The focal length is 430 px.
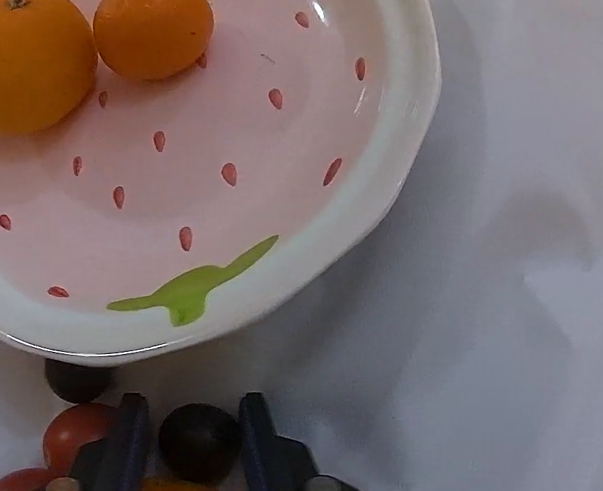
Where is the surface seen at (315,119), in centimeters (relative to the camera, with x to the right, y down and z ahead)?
(0.6, -4.0, 13.4)

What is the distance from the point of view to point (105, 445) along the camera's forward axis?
0.085m

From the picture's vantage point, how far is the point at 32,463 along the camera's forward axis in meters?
0.117

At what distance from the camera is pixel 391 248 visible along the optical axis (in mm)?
112

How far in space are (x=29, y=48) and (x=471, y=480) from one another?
0.620 feet

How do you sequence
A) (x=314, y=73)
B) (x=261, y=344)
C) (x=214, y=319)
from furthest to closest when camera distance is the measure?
(x=314, y=73) > (x=261, y=344) > (x=214, y=319)

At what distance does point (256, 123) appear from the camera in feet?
0.460

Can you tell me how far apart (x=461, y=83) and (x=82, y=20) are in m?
0.134

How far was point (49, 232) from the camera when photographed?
5.50 inches

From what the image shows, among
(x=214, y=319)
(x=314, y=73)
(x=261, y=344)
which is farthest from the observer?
(x=314, y=73)

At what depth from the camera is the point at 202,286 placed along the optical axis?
0.362 feet

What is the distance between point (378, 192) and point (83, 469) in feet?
0.301

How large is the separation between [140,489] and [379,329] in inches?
2.81

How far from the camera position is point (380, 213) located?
0.314 feet

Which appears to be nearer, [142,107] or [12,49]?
[12,49]

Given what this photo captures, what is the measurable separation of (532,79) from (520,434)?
0.102 m

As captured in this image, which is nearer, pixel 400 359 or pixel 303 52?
pixel 400 359

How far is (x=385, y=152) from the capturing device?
10.5 cm

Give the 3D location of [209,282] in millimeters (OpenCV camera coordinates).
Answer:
(-24, 9, 110)

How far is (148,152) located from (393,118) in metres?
0.086

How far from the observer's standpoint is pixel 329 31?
13.9 cm

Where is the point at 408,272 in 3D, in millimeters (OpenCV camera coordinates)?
(28, 6, 110)

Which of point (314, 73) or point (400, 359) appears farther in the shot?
point (314, 73)
